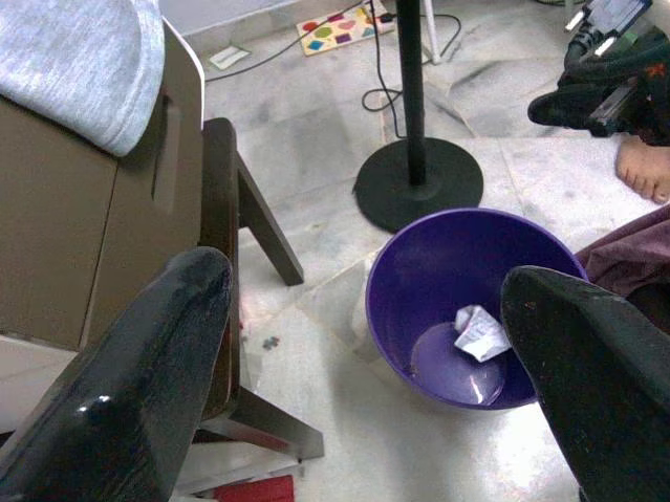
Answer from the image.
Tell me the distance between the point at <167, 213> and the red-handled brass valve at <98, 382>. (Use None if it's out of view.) None
dark wooden stool leg visible? (Y/N) Y
